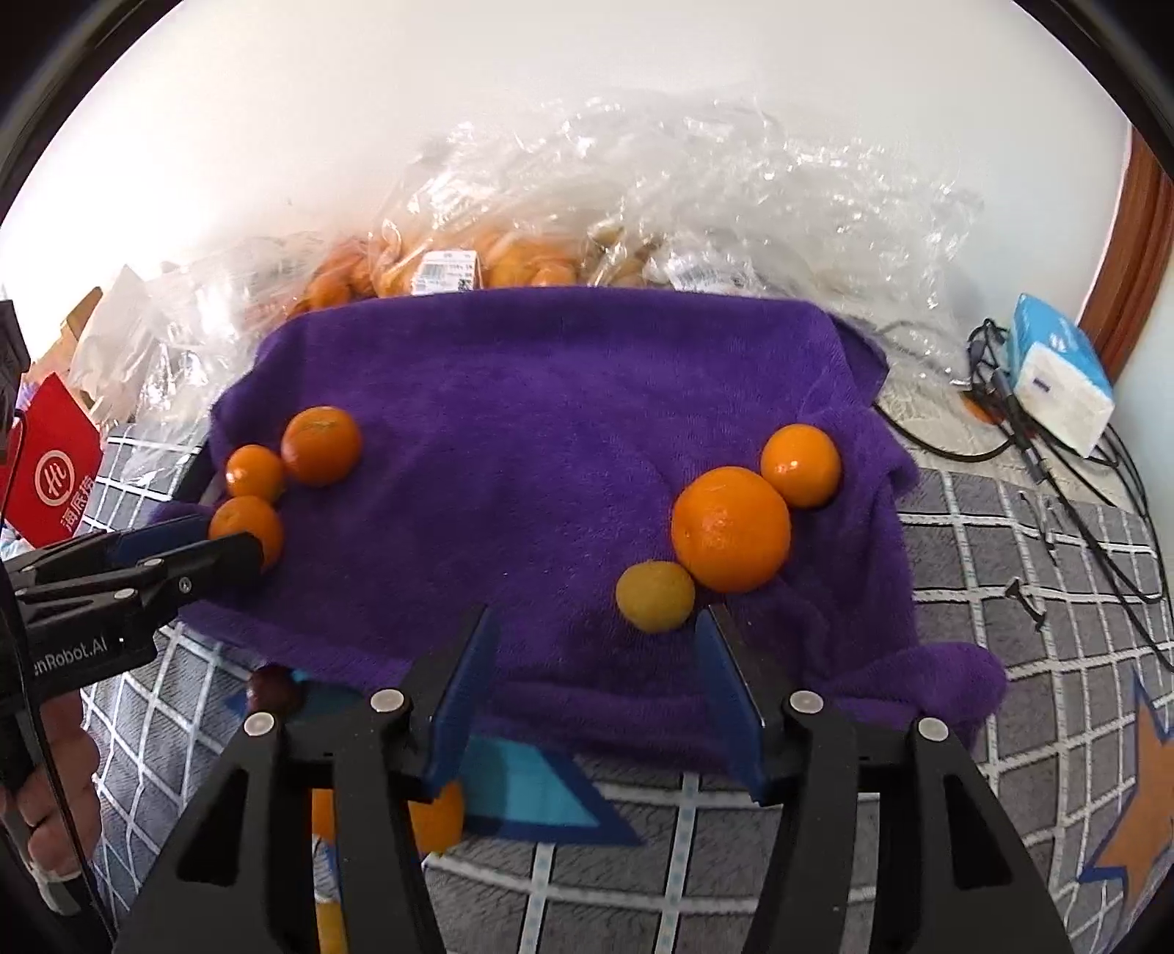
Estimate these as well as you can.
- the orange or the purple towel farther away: the purple towel
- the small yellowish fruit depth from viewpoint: 14 centimeters
